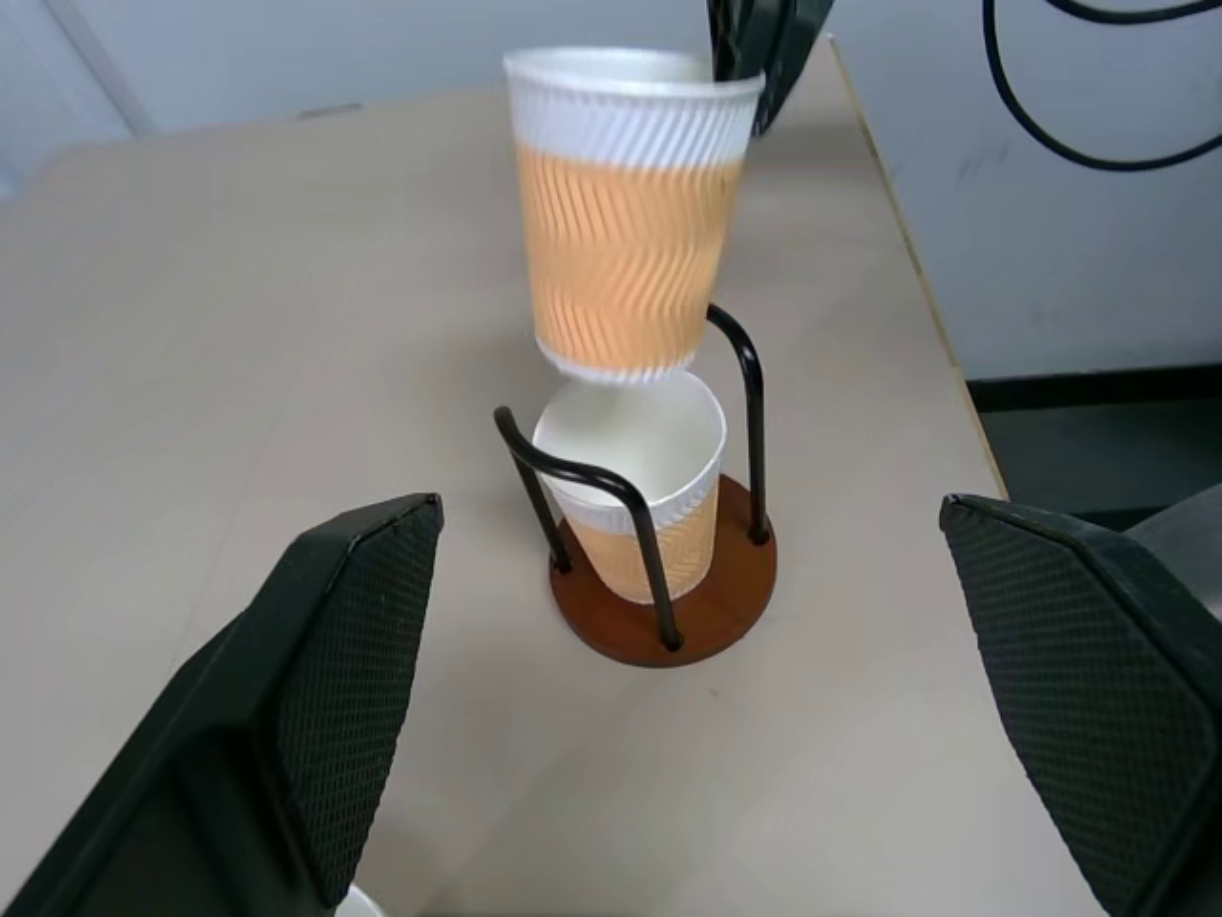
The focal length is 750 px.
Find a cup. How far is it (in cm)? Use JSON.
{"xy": [631, 138], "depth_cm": 18.2}
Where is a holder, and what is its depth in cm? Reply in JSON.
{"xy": [638, 635], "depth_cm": 32.3}
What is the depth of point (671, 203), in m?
0.195
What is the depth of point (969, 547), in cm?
9.9
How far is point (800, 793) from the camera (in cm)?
28.1
